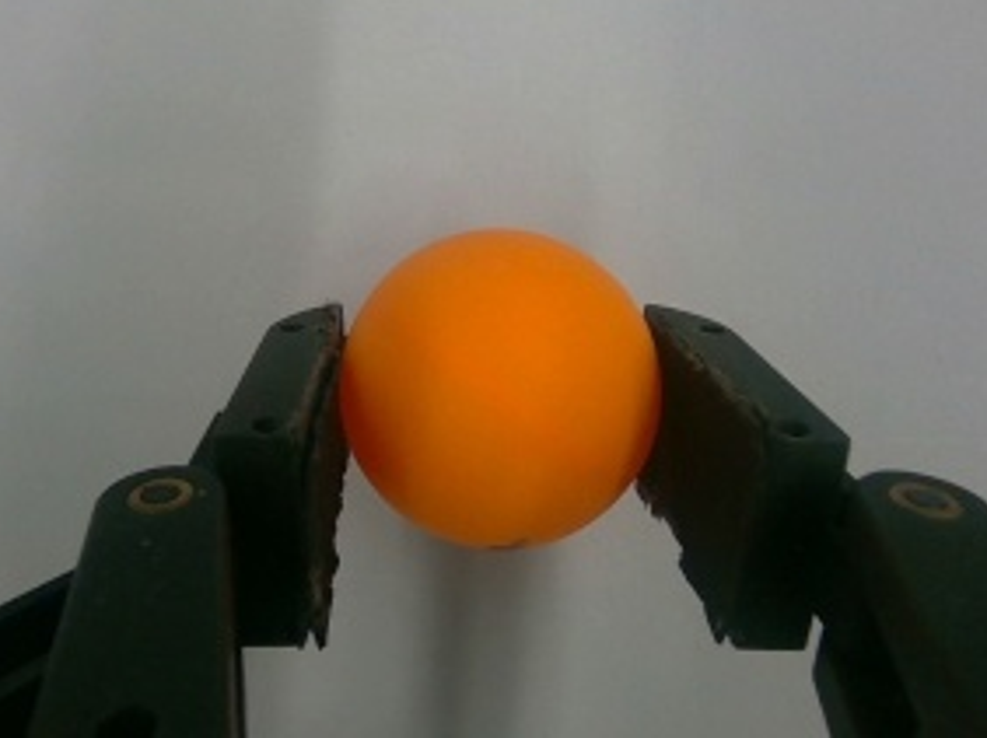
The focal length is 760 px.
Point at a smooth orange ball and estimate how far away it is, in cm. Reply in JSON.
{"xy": [502, 365], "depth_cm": 7.5}
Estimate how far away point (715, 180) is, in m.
0.141
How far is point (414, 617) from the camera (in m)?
0.143
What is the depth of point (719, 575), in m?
0.074
